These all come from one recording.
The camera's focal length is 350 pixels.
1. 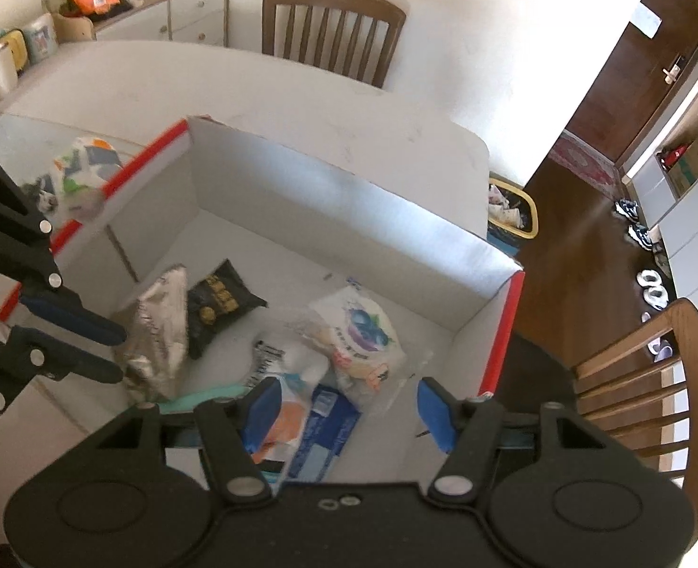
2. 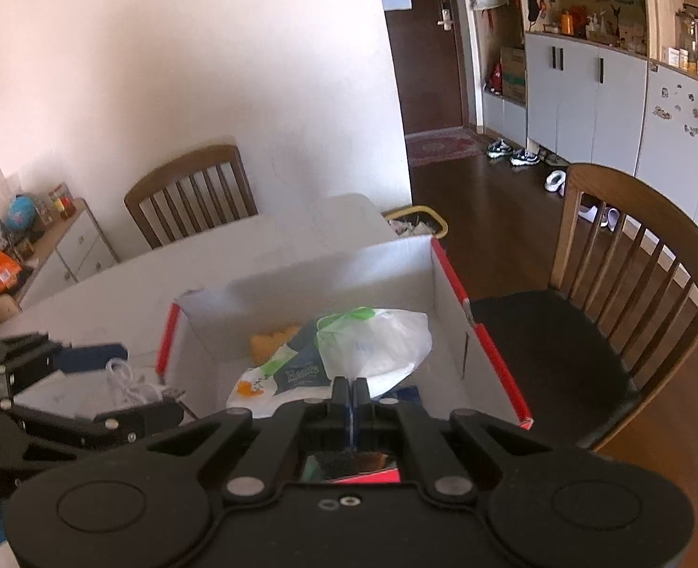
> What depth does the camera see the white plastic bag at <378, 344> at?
Around 0.144 m
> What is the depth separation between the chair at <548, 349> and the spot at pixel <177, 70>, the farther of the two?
Around 0.270 m
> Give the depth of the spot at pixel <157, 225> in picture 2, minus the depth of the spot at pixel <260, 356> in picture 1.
0.921 m
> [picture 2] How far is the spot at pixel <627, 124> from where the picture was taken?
Around 1.226 m
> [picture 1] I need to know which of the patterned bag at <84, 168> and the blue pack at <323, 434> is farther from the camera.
The patterned bag
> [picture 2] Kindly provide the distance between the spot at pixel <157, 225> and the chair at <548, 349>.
Around 1.304 m
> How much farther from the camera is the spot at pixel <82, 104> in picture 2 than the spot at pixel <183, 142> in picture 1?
0.629 m
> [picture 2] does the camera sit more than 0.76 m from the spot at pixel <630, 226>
Yep
